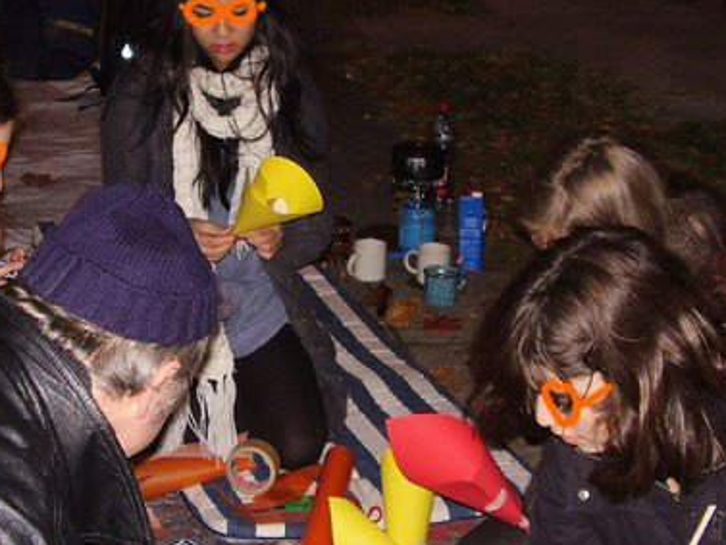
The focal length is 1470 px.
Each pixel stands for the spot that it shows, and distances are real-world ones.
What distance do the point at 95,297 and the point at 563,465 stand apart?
4.08 feet

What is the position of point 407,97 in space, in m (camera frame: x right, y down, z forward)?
(0.27, -1.09, 9.11)

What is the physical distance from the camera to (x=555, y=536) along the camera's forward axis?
297cm

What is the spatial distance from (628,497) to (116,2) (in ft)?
19.5

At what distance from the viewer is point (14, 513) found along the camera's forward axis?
1.78 meters

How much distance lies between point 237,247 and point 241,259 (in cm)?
5

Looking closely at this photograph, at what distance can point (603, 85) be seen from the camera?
370 inches

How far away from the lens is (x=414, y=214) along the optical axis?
6611mm

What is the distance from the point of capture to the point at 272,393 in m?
4.80

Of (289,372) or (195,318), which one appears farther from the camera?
(289,372)

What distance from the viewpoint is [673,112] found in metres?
8.90

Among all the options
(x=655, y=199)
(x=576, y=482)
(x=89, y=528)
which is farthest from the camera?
(x=655, y=199)

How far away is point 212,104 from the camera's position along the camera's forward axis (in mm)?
4793

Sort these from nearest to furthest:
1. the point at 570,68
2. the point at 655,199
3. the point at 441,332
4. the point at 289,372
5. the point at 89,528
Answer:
the point at 89,528, the point at 655,199, the point at 289,372, the point at 441,332, the point at 570,68

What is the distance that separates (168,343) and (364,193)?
547cm

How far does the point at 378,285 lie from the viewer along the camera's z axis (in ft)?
20.7

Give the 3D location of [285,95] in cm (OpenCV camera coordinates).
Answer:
(-25, -58, 478)

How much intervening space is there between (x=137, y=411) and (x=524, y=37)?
8.94 meters

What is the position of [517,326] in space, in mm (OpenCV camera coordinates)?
(266, 93, 2566)

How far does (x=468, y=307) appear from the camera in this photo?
621cm

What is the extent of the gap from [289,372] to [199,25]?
1163 mm

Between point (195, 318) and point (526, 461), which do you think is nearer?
point (195, 318)

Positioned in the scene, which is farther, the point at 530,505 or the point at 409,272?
the point at 409,272
